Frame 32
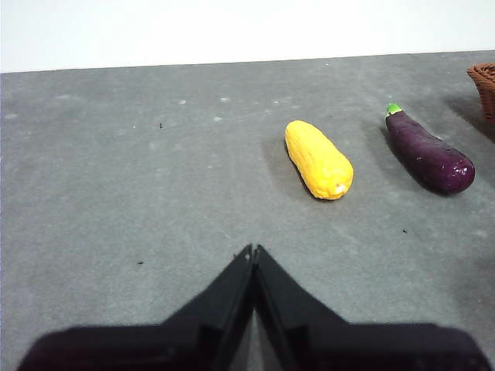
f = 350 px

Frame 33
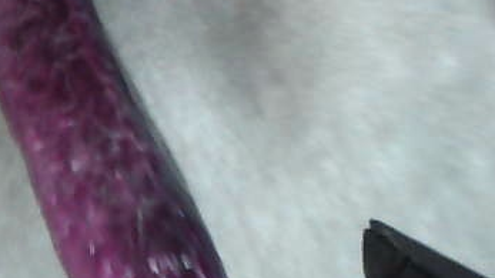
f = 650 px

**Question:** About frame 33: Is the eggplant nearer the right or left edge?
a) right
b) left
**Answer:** b

